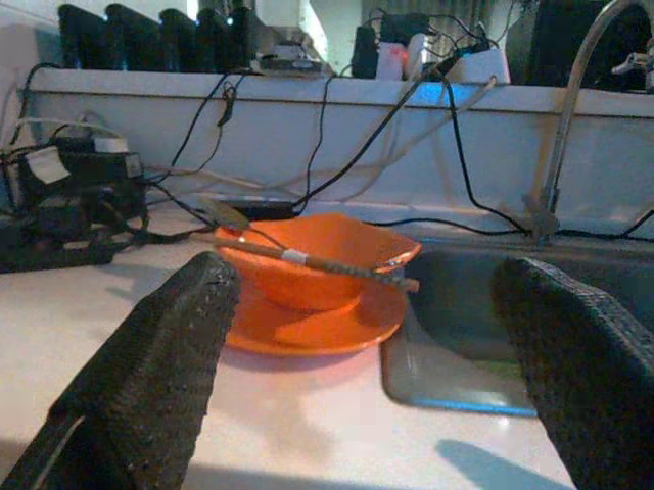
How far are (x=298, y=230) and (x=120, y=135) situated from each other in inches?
17.24

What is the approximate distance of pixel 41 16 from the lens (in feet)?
2.36

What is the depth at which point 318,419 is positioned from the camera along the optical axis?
0.858ft

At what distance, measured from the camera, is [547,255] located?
0.61 metres

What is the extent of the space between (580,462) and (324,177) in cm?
63.0

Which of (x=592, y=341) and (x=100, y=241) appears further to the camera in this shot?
(x=100, y=241)

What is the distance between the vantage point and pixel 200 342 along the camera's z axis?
79 mm

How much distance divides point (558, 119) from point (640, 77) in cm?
13.4

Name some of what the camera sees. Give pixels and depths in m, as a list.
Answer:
- bowl (317, 290): 0.351 m

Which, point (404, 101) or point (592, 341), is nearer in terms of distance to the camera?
point (592, 341)

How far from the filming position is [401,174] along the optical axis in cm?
67.7

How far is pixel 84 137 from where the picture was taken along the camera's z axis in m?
0.66

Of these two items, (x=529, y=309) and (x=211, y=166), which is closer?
(x=529, y=309)

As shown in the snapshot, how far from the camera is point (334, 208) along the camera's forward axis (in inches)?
27.59

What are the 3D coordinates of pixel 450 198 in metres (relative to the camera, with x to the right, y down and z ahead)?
(0.197, -0.082, 0.686)

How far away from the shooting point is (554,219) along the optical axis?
0.60m

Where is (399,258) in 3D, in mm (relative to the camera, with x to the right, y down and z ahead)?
(57, 9, 353)

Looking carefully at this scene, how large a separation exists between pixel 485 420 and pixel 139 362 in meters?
0.26
